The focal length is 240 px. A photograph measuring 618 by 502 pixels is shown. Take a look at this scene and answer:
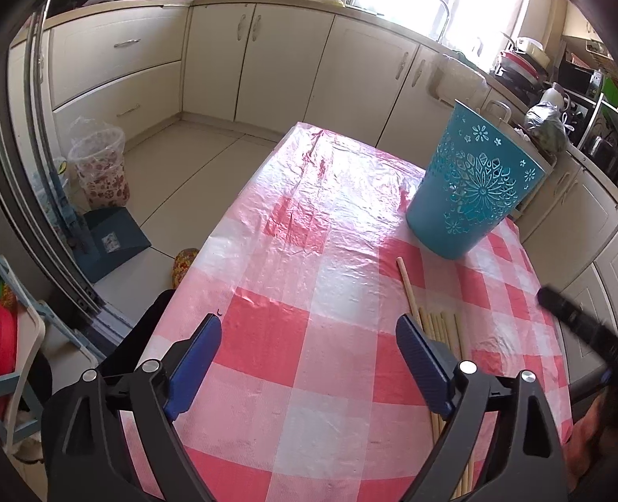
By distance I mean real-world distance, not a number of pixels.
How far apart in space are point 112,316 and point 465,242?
30.10 inches

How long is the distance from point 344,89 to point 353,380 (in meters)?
1.106

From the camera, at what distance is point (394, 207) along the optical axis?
293 millimetres

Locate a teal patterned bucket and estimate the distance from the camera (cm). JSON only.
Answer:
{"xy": [472, 183], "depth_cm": 18.6}

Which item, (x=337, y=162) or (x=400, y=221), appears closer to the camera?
(x=400, y=221)

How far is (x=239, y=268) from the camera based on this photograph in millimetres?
175

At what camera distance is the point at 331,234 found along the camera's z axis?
0.229 meters

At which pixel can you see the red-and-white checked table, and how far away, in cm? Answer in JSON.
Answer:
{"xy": [309, 271], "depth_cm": 19.5}

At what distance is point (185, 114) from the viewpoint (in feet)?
3.696

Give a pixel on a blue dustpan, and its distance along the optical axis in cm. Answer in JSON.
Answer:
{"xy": [111, 242], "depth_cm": 58.0}

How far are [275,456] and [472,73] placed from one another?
1105 mm

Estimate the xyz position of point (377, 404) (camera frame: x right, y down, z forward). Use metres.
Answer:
(0.047, 0.104, 0.136)

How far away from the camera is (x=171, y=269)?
2.015 ft

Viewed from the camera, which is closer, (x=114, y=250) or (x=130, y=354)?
(x=130, y=354)

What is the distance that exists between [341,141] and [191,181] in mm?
725

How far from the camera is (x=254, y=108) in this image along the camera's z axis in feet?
3.456

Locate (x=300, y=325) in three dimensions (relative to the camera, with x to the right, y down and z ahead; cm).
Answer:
(-0.6, 5.1, 16.2)

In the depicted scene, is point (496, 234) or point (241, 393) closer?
point (241, 393)

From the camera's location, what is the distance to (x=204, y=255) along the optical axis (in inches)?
6.73

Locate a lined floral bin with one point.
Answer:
(98, 168)

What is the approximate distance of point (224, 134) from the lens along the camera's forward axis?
1141 millimetres
